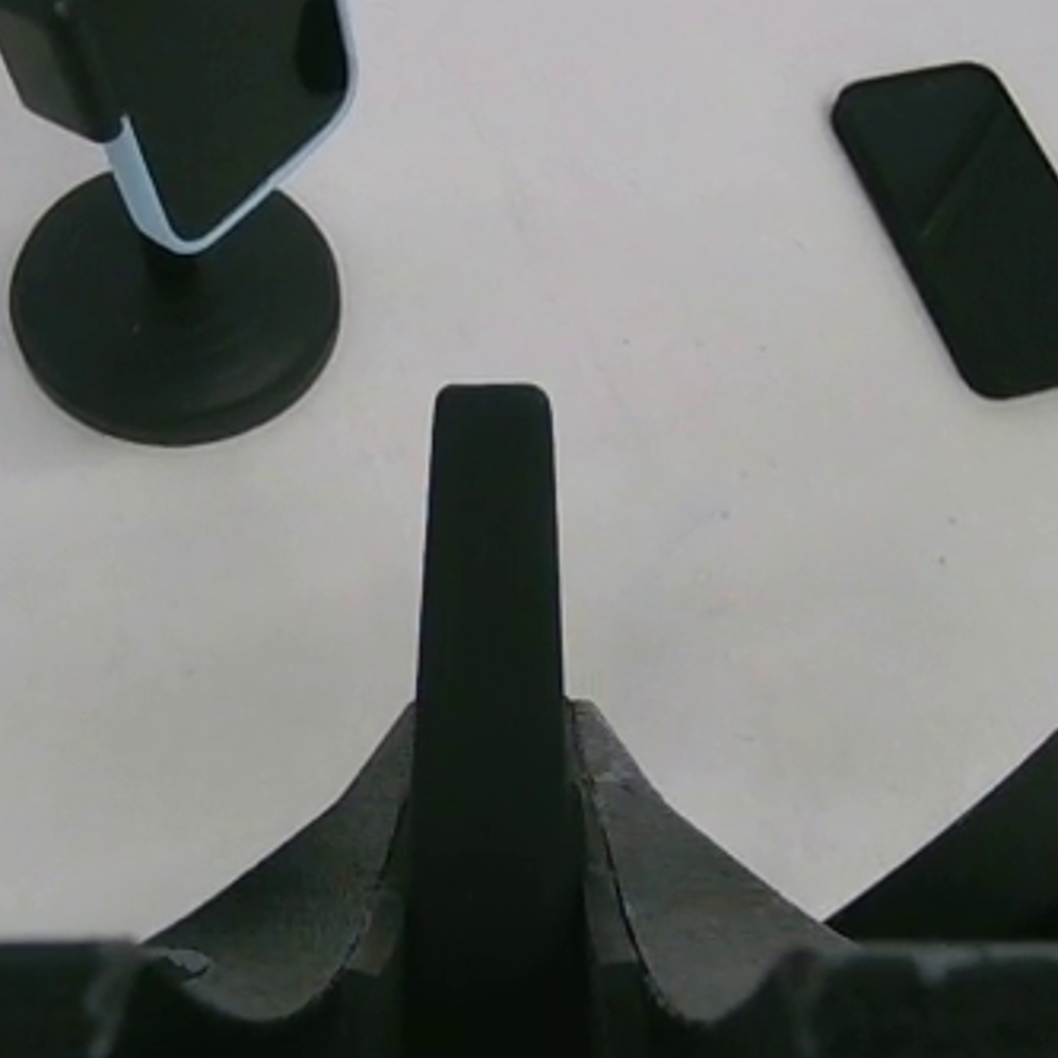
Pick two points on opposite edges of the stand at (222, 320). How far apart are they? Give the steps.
Real size ≈ 11.0 cm
Endpoints: (10, 297), (339, 333)
Size in the image = √((339 - 10)² + (333 - 297)²) = 331 px
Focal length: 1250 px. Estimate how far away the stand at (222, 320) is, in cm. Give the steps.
Depth = focal length · real size / size in the image = 1250 · 11.0 / 331 = 41.5 cm
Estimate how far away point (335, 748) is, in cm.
38.3
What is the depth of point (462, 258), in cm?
46.1
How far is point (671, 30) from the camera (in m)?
0.520
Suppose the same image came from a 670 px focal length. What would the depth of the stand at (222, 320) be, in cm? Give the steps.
Depth = focal length · real size / size in the image = 670 · 11.0 / 331 = 22.3 cm
